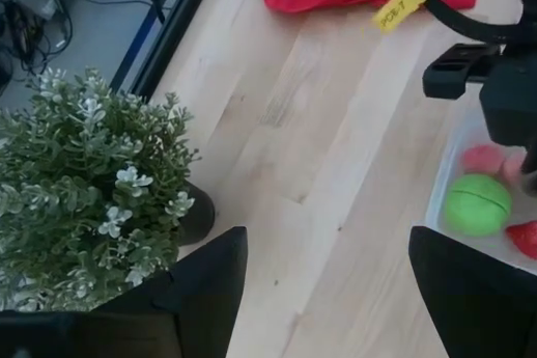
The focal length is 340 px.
**Question:** How wide does the green ball seen at column 478, row 198 measure?
**Answer:** About 2.0 inches, judging by the image.

**Question:** Say the depth of the green ball seen at column 478, row 198.
**Answer:** Estimated at 10.4 inches.

**Question:** Looking at this photo, what's the depth of the strawberry seen at column 533, row 235?
**Answer:** Approximately 10.2 inches.

